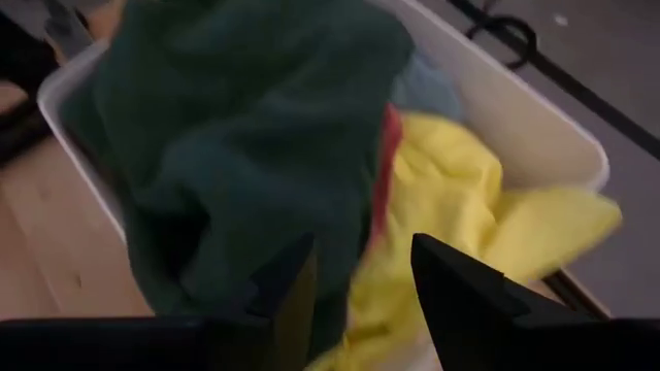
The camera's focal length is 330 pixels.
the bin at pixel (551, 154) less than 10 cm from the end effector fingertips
no

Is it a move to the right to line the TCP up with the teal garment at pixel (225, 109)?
no

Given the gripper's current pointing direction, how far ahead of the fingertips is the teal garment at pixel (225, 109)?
About 17.3 cm along the axis.

